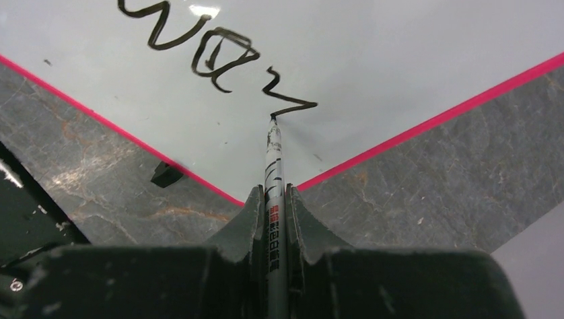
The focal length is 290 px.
<question>What's the range from the camera to the marker at (274,159)?
Options: 29 centimetres | 15 centimetres</question>
<answer>15 centimetres</answer>
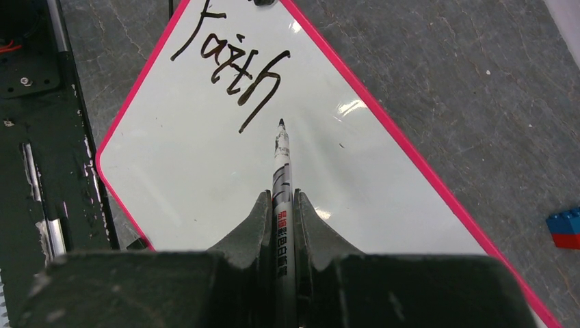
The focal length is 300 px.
<question>What's the range from the camera to the marker at (281,157)?
Options: 16 centimetres | 29 centimetres | 8 centimetres</question>
<answer>16 centimetres</answer>
